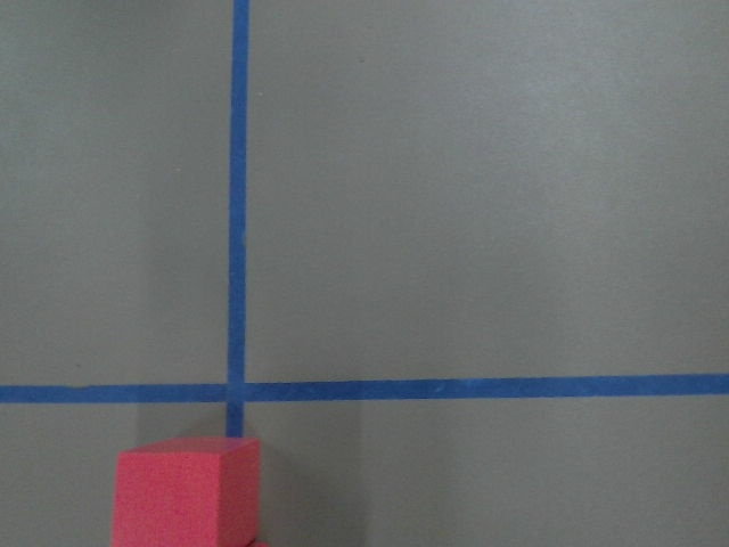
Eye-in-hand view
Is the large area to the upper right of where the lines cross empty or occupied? Empty
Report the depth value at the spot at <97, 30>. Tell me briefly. About 33 centimetres from the camera.
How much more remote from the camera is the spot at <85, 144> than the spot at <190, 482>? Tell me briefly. 9 centimetres.
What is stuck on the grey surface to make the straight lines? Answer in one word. Tape
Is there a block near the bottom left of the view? Yes, there is
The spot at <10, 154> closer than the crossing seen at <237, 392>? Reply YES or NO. NO
